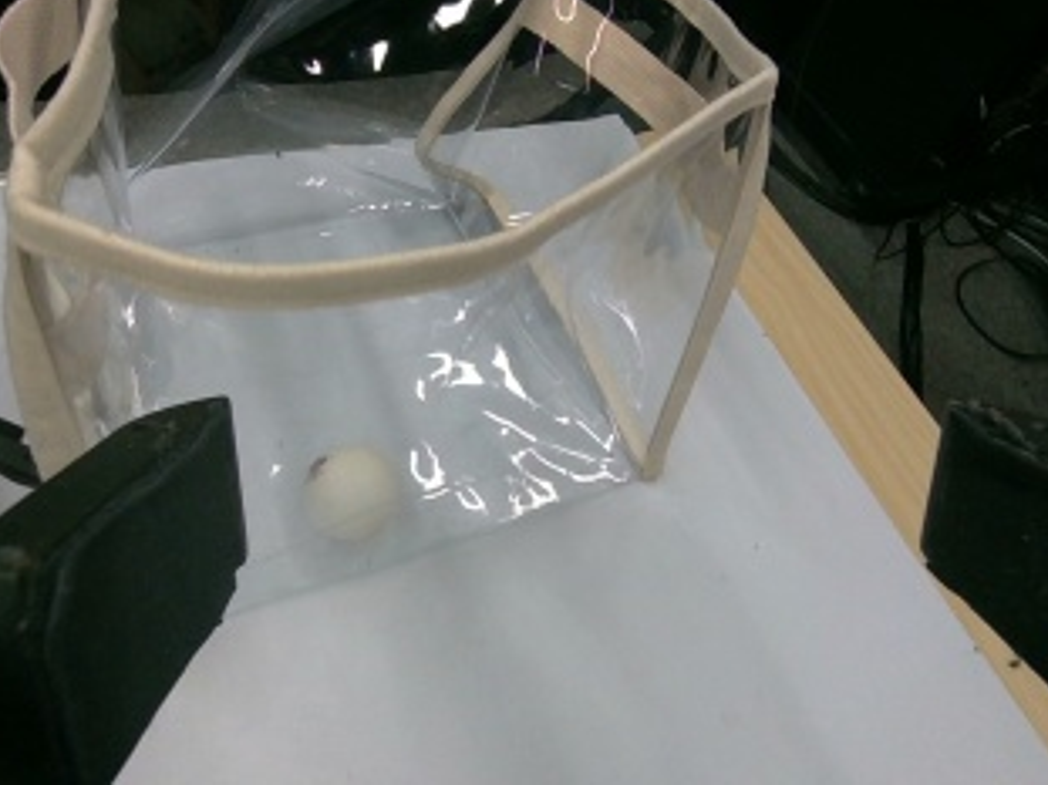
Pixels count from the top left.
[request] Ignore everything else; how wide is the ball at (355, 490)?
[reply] 0.036m
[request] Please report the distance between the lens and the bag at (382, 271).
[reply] 0.139m
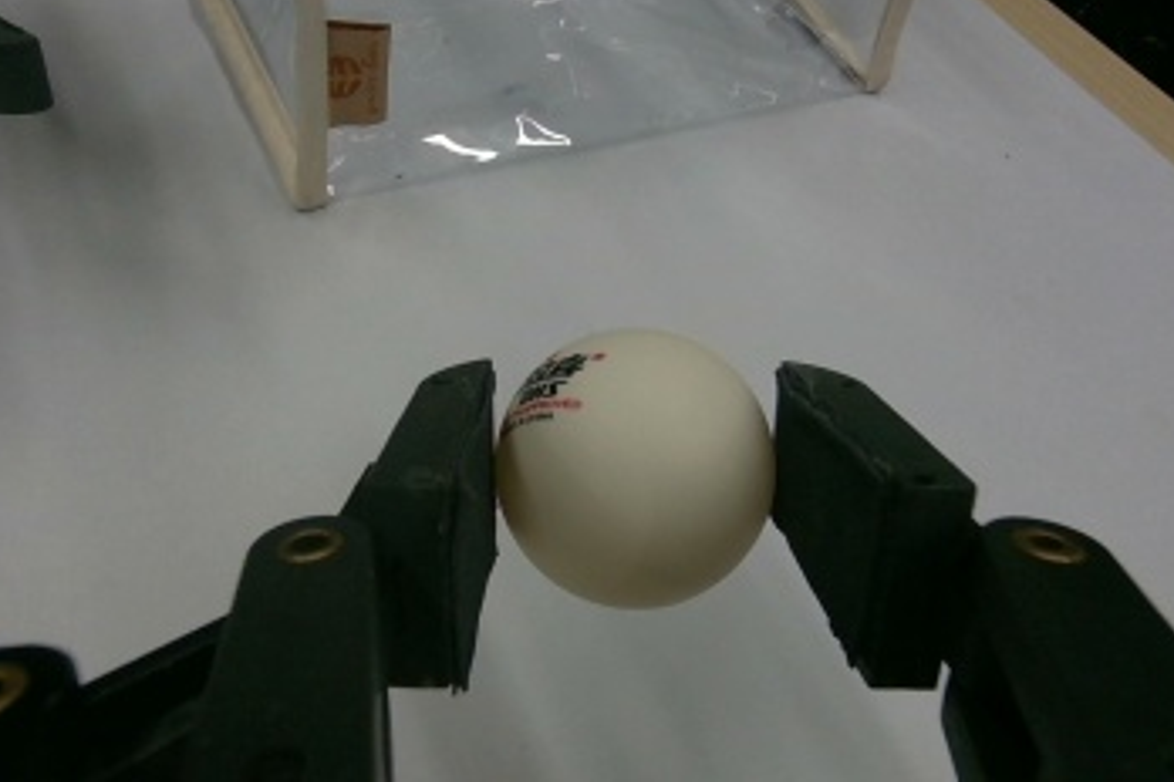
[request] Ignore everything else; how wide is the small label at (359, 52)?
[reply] 0.015m
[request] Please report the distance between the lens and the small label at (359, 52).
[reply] 0.196m
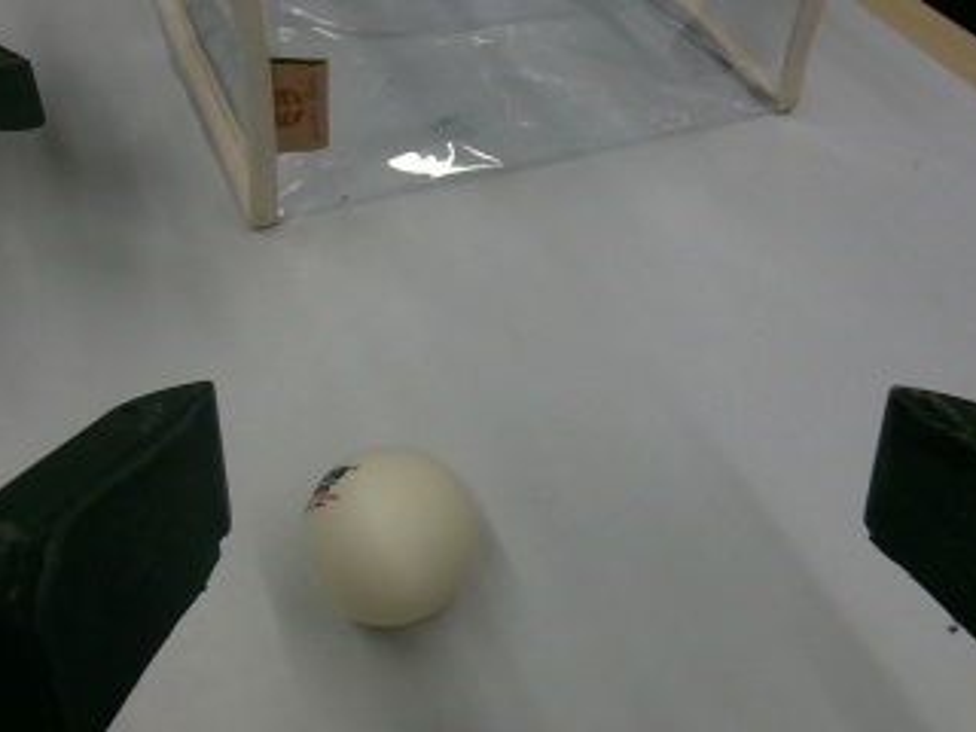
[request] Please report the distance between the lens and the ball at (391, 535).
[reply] 0.137m
